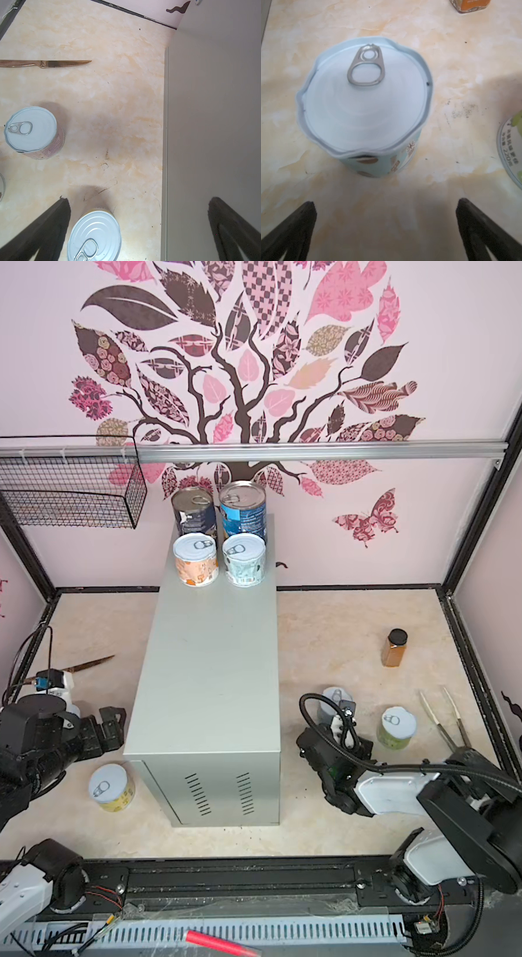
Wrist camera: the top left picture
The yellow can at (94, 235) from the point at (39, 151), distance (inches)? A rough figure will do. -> About 6 in apart.
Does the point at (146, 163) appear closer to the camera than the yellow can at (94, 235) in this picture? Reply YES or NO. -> NO
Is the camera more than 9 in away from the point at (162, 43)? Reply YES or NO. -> YES
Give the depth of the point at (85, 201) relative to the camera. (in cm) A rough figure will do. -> 28 cm from the camera.
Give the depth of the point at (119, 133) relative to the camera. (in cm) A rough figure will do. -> Roughly 34 cm.
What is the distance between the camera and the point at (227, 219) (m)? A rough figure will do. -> About 0.07 m.
